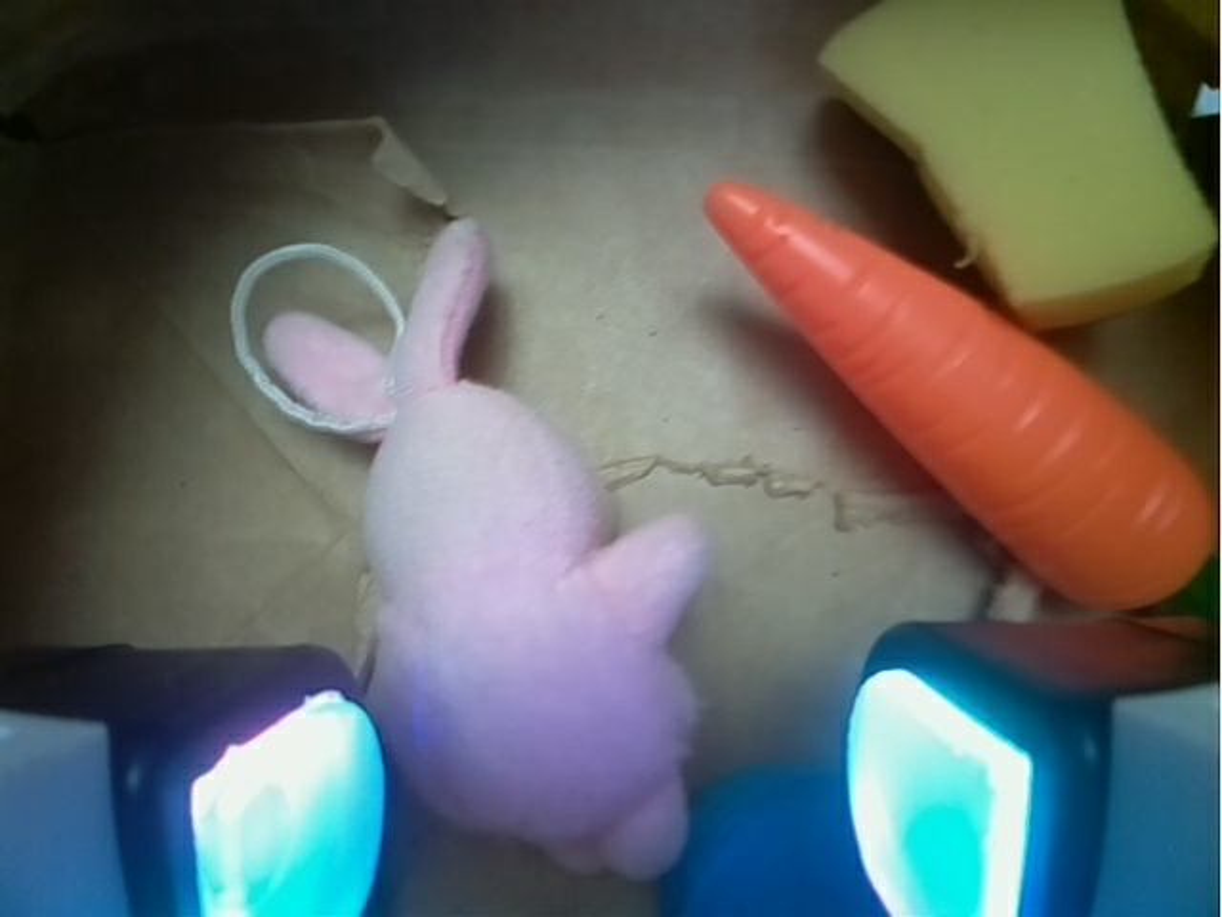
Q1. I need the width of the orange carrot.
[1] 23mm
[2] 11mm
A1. [1]

